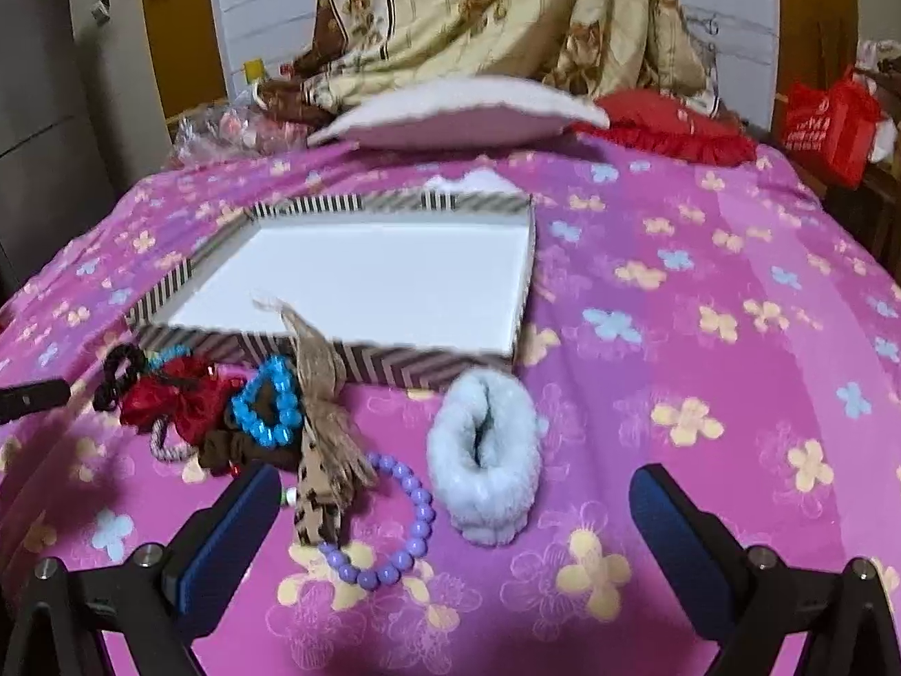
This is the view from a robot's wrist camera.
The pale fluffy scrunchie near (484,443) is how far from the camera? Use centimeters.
Approximately 19.6 centimeters.
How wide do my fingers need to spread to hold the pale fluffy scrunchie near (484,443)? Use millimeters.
That'd be about 46 millimeters.
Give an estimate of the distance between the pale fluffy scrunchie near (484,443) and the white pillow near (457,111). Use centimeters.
Just about 48.8 centimeters.
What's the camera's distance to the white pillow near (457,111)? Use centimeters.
About 51.7 centimeters.
